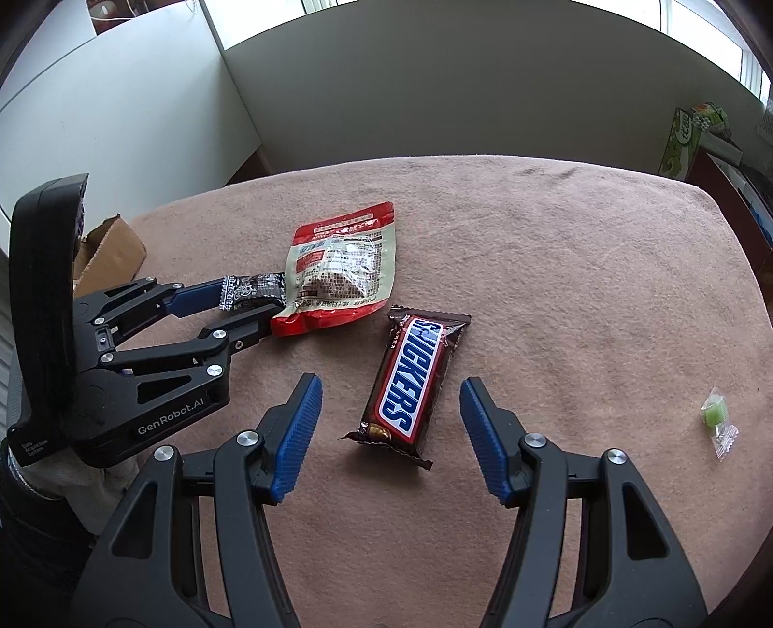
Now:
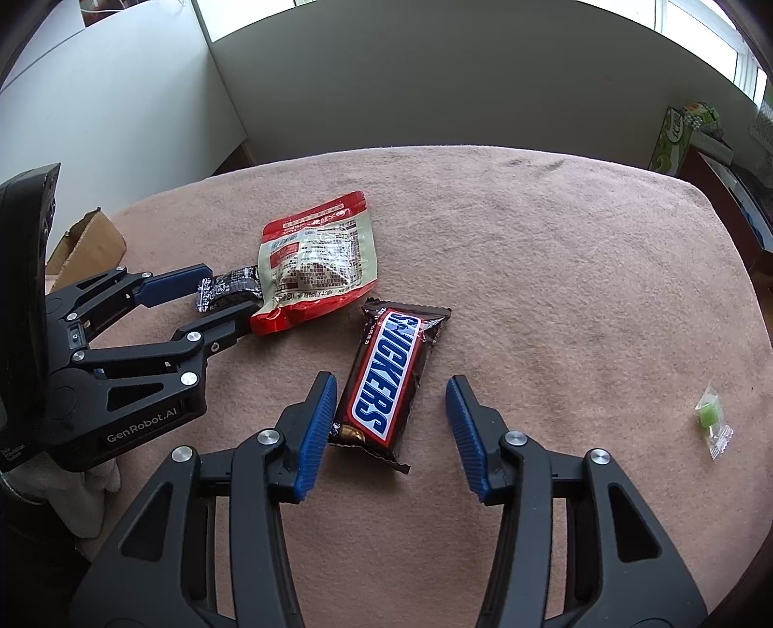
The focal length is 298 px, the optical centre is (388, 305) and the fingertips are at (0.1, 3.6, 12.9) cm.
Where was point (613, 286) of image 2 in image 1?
[623, 292]
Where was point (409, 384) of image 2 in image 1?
[432, 386]
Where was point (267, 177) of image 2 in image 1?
[288, 186]
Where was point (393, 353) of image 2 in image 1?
[417, 357]
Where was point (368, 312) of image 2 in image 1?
[393, 319]
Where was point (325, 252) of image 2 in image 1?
[347, 263]
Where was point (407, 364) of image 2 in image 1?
[431, 367]
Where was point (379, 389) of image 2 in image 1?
[405, 390]
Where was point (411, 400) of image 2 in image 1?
[434, 401]
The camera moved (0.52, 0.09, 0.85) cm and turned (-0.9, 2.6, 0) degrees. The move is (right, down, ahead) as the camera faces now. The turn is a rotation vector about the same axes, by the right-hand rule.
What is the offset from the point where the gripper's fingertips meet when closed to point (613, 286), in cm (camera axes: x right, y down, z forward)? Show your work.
Same point in image 1: (623, 292)
Lens distortion: too large to triangulate
Estimated depth ≈ 13.5 cm
Right of the camera ≈ 13.0 cm
Down from the camera ≈ -1.1 cm
Offset = (right, down, depth) - fingertips = (13.0, -1.1, 13.5) - (0.1, 3.6, 12.9) = (12.9, -4.7, 0.6) cm
Between the fingers? no
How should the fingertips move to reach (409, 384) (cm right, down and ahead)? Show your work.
Same point in image 1: (432, 386)
Lens distortion: small
Without the rotation = (432, 386) rotated by (0.9, -2.6, 0) degrees = (418, 381)
Shift in x = 418 - 409 = 9 px, too small to triangulate
Estimated depth ≈ 11.5 cm
Right of the camera ≈ 0.9 cm
Down from the camera ≈ 3.2 cm
Offset = (right, down, depth) - fingertips = (0.9, 3.2, 11.5) - (0.1, 3.6, 12.9) = (0.8, -0.4, -1.4) cm
Between the fingers? yes
